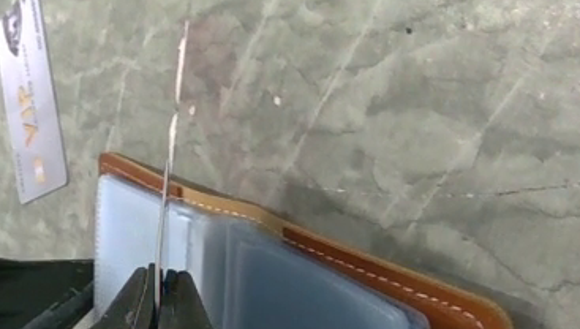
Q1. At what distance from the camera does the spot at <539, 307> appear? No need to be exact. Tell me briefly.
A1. 5 inches.

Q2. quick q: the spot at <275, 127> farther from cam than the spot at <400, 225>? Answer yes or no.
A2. yes

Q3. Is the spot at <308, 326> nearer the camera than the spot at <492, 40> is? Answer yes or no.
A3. no

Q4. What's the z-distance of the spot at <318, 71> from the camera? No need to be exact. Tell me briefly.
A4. About 6 inches.

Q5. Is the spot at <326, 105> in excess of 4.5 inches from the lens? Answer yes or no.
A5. yes

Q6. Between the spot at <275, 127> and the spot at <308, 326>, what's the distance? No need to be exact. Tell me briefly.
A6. 2 inches

